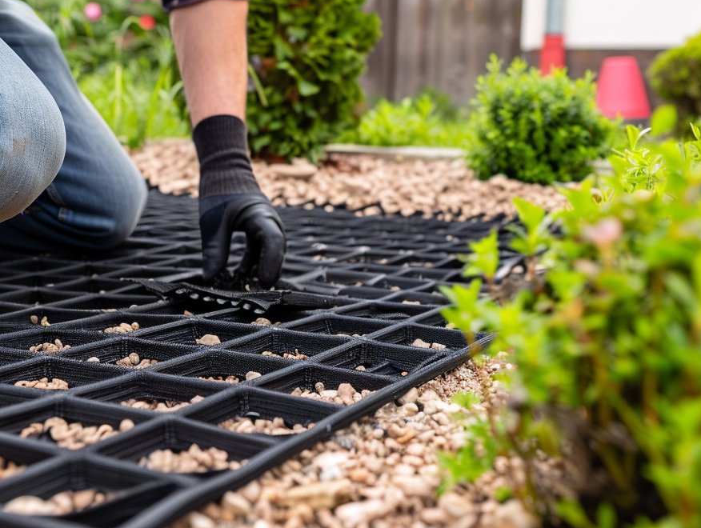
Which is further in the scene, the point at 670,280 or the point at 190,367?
the point at 190,367

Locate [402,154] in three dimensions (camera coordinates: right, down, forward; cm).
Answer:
(28, -59, 438)

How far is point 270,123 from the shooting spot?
12.9ft

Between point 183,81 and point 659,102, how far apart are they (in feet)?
13.9

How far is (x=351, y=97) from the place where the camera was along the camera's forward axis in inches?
163

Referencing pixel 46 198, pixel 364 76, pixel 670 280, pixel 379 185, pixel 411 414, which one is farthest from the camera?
pixel 364 76

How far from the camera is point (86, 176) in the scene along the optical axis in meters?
2.15

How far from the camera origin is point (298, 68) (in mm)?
3963

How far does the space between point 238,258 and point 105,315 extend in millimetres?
672

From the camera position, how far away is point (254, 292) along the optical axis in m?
1.73

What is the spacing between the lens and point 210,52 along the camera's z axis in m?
2.02

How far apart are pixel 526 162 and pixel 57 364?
8.92ft

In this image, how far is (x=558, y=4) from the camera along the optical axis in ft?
18.6

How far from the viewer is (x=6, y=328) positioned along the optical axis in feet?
4.93

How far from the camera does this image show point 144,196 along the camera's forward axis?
7.98 ft

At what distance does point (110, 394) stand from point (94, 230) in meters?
1.10

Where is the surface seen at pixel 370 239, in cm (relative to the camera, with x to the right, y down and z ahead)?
(6, -8, 263)

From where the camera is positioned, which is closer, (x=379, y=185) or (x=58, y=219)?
(x=58, y=219)

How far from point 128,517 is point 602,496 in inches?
17.9

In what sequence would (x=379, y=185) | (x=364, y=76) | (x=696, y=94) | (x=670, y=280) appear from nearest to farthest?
(x=670, y=280) → (x=379, y=185) → (x=696, y=94) → (x=364, y=76)

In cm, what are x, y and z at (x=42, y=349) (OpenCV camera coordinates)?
(-55, 15, 143)

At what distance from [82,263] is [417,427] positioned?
128 centimetres
